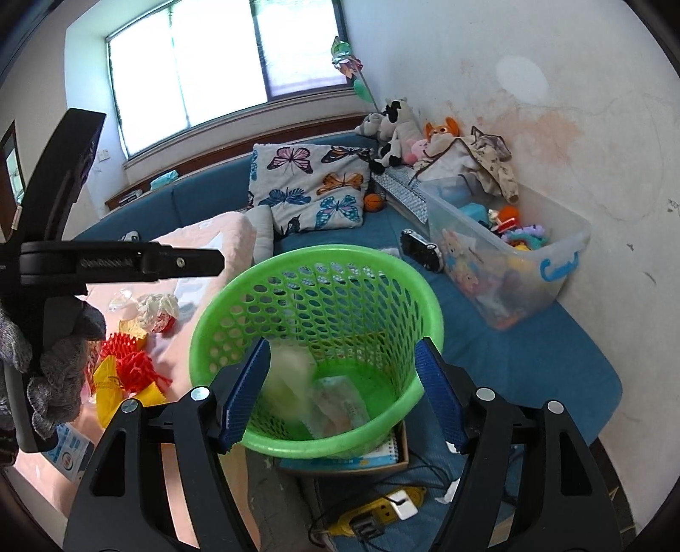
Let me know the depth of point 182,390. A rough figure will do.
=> 21 centimetres
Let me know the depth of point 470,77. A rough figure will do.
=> 63 centimetres
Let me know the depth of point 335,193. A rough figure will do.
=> 115 centimetres
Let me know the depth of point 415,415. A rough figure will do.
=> 42 centimetres
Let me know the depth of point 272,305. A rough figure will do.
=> 37 centimetres
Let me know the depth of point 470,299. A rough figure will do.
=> 62 centimetres
